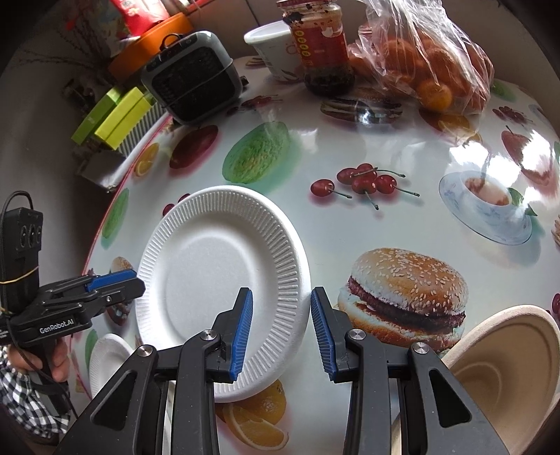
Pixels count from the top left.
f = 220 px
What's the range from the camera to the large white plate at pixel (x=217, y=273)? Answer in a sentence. The depth is 16.5 cm.
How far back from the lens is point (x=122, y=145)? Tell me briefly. Somewhere near 35.6 cm.
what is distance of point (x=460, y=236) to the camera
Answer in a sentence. It's about 11.8 cm away.
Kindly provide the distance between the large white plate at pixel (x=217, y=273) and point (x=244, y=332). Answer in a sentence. I get 8.3 cm.
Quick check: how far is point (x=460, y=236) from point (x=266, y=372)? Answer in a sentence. It's about 16.5 cm.
